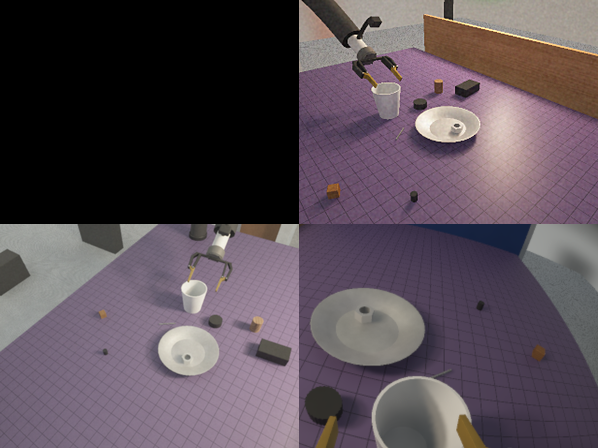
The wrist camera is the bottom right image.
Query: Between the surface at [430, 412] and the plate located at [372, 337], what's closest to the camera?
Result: The surface at [430, 412].
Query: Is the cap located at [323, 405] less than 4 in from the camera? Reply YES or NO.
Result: NO.
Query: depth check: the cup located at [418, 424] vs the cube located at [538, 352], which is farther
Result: The cube.
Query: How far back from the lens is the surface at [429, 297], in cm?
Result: 50.1 cm.
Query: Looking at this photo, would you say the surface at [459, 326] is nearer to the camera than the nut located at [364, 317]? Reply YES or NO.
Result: NO.
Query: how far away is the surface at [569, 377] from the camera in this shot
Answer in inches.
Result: 17.9 in.
